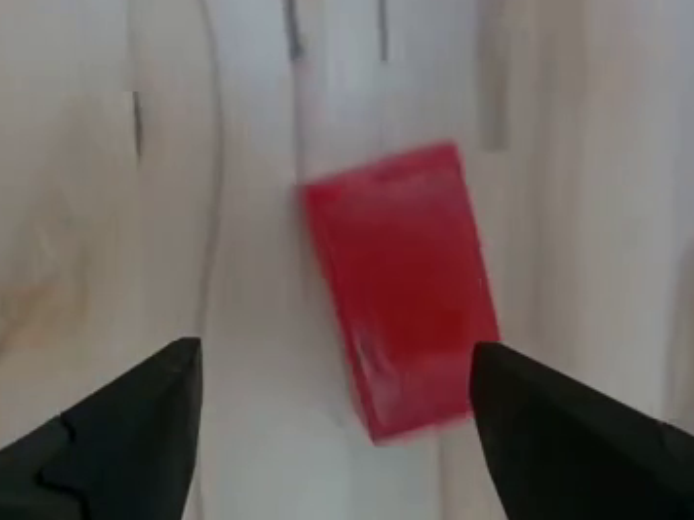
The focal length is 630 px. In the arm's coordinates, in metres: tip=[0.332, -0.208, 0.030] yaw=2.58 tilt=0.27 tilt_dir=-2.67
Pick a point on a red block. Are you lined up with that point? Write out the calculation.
Red block: at (388, 215)
Going straight down, the gripper lands at: (298, 313)
Offset right in the image ≈ 0.017 m
Offset up in the image ≈ 0.024 m
Image right, in the arm's axes = (cos(yaw), sin(yaw)) = (cos(2.58), sin(2.58)) = (-0.846, 0.533)
Image up, in the arm's axes = (-sin(yaw), cos(yaw)) = (-0.533, -0.846)
Move = offset right × image right + offset up × image up = 0.017 × (-0.846, 0.533) + 0.024 × (-0.533, -0.846) = (-0.027, -0.011) m
New position = tip + move = (0.332, -0.208) + (-0.027, -0.011) = (0.305, -0.219) m
Distance to move = √((-0.027)² + (-0.011)²) = 0.029 m
Lined up (within 0.02 m)? 0.029 ≥ 0.02, so no
